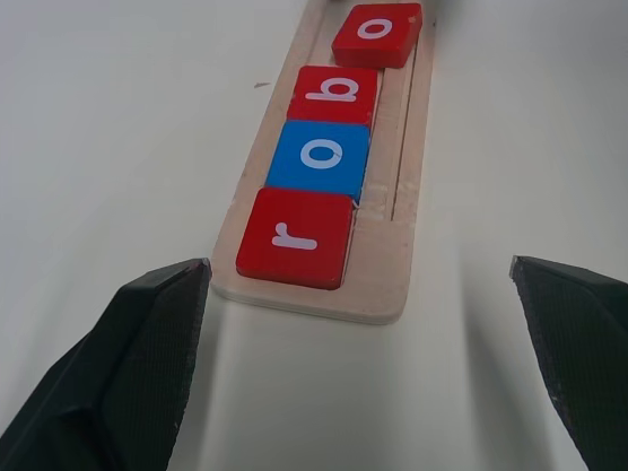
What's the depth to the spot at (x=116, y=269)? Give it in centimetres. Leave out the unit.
13.8
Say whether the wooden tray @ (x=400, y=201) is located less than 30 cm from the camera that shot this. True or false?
true
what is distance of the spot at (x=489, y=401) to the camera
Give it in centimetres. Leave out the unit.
11.2
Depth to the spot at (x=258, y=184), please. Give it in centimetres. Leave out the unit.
14.4
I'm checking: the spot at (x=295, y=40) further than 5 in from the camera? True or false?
true
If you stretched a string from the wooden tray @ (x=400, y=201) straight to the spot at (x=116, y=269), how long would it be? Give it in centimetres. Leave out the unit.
8.9
